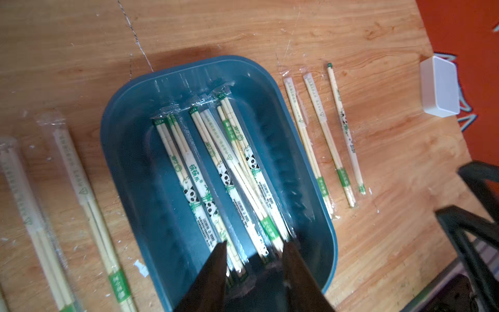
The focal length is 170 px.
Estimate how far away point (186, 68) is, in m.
0.160
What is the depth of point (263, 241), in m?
0.219
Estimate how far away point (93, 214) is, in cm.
18.0
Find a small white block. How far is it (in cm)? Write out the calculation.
Location: (439, 70)
Edges: (437, 57), (441, 117)
Size in pixels = √((441 − 437)² + (117 − 57)²) = 60 px
Physical size ≈ 11.3 cm
Distance = focal length × physical size / size in pixels = 170 × 11.3 / 60 = 32.0 cm
